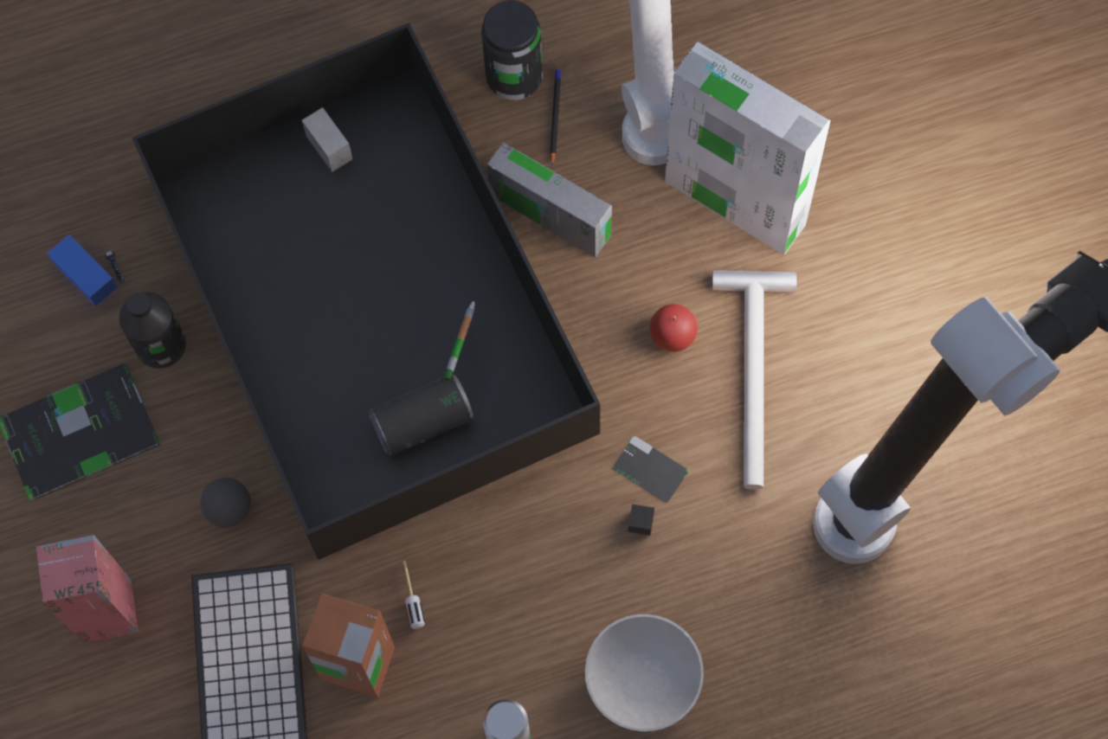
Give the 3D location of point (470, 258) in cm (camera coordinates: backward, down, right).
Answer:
(-283.9, -15.0, -11.3)

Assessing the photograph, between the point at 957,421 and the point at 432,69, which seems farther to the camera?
the point at 432,69

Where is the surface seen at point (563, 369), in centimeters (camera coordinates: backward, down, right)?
(-278.2, 0.1, 1.3)

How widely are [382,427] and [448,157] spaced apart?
16.68 inches

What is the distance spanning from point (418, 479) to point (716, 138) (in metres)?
0.582

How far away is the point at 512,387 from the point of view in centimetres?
277.5

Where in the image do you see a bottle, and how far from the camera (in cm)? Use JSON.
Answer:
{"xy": [152, 330], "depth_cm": 269.3}

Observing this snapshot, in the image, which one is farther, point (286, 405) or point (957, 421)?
point (286, 405)

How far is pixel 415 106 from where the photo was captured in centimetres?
291.9

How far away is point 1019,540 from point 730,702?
0.429m

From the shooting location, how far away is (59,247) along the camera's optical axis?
9.258 ft

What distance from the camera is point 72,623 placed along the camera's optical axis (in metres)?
2.575

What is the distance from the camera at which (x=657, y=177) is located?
2.879 metres

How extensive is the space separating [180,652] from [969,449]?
3.431 feet

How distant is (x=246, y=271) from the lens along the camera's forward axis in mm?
2838

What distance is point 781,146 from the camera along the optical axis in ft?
8.426

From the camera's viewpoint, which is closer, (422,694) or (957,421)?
(957,421)

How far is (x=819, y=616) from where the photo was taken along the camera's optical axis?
2.666 metres
